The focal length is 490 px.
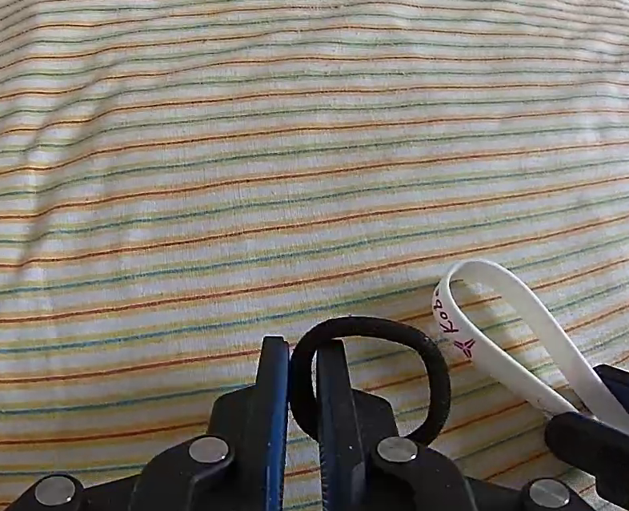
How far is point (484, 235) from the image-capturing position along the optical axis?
16.4 centimetres

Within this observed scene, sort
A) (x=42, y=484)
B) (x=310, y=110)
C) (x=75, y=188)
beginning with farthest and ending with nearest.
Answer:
(x=310, y=110)
(x=75, y=188)
(x=42, y=484)

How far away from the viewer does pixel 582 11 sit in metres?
0.243

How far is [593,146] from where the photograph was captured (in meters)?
0.192

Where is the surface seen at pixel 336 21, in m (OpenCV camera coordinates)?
(0.010, -0.101, 0.196)

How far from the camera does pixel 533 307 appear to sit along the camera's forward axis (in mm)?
147

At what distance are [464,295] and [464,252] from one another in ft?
0.051

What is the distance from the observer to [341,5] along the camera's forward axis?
202mm

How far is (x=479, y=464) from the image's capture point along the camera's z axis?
130 millimetres

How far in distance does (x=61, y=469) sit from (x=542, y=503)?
11.7 cm

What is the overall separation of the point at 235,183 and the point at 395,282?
60mm

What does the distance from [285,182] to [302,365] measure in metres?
0.066

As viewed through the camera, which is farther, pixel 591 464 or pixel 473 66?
pixel 473 66

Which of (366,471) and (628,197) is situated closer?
(366,471)

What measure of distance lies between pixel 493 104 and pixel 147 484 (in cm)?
18.6

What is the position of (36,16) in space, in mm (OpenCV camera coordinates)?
(-122, -104, 173)

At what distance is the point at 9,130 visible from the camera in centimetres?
15.2

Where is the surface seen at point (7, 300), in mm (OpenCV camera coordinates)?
(-93, 15, 129)

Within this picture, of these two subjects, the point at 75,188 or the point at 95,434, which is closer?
the point at 95,434

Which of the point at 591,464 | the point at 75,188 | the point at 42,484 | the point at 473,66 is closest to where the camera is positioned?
the point at 42,484

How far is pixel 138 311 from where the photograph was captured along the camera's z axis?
13.6cm

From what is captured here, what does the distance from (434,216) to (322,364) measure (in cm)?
7.7

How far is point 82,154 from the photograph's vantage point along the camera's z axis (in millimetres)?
153
